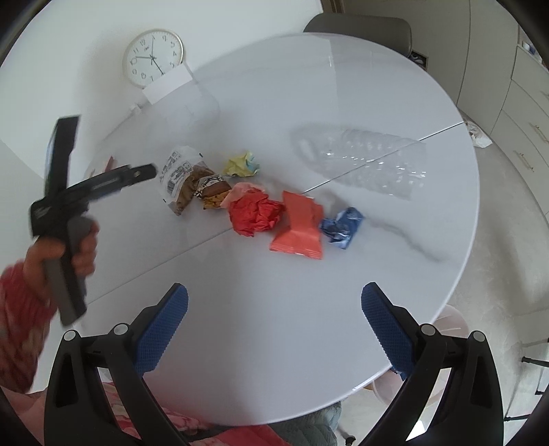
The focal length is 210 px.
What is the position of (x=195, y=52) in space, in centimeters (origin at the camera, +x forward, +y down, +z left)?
(58.0, -68.5, 31.1)

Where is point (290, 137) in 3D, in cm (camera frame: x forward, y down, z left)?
(31.6, -14.1, -2.5)

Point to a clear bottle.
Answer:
[363, 161]

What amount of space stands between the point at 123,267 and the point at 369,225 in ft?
1.303

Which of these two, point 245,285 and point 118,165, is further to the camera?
point 118,165

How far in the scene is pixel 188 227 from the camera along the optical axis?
29.6 centimetres

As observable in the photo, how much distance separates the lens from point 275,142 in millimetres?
320

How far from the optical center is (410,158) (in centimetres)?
24.1

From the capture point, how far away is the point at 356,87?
1.106 ft

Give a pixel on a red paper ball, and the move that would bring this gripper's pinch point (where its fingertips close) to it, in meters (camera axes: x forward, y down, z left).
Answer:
[256, 214], offset (0.104, -0.049, 0.021)

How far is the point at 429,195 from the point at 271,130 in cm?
26.6

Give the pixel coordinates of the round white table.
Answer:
[343,86]

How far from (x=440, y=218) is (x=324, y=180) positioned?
6.29 inches

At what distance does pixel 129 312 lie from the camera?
26.6cm

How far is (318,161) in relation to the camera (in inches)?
11.05

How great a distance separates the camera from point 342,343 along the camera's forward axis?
181mm

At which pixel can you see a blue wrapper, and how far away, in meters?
(341, 222), 0.208 meters

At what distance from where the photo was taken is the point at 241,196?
0.258 m

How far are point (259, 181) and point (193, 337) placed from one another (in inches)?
8.98

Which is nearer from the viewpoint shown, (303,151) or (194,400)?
(194,400)

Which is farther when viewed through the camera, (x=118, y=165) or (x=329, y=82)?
(x=118, y=165)
